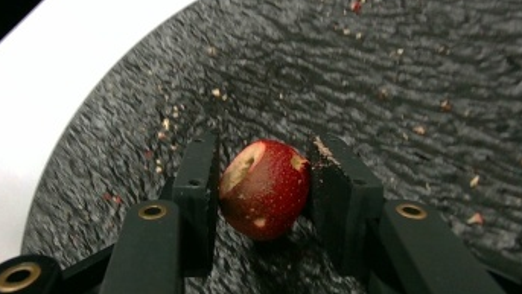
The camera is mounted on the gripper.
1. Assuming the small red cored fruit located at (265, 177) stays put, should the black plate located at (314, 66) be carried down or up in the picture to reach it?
down
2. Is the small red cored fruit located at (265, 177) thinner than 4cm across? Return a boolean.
true
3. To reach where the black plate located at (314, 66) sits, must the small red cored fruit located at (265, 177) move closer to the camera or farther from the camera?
farther
